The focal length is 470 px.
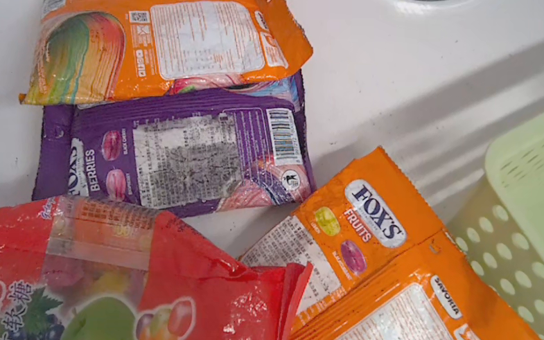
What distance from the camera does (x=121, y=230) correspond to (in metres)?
0.224

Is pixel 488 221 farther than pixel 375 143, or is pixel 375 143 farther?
pixel 375 143

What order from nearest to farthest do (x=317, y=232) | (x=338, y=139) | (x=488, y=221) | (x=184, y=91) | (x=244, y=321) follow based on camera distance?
(x=244, y=321) < (x=488, y=221) < (x=317, y=232) < (x=184, y=91) < (x=338, y=139)

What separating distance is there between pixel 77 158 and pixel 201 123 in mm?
76

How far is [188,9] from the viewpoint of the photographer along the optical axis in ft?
0.981

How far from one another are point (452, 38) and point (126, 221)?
0.280 m

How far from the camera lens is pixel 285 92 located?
301 millimetres

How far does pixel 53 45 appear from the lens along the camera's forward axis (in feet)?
0.894

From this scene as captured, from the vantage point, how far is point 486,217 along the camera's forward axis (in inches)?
9.58

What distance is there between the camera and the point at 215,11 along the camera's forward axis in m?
0.301

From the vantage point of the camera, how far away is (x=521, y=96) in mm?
346

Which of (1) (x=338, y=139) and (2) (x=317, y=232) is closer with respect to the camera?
(2) (x=317, y=232)

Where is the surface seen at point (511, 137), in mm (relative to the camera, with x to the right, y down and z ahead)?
(118, -15, 236)

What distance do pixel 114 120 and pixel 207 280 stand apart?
116 millimetres

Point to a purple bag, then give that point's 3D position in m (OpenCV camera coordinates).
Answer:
[172, 156], at (-0.058, -0.007, 0.276)

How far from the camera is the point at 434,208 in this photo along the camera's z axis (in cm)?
30.2

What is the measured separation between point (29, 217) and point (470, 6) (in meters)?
0.351

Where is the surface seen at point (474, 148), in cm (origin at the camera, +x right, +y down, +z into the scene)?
(13.7, -1.3, 32.2)
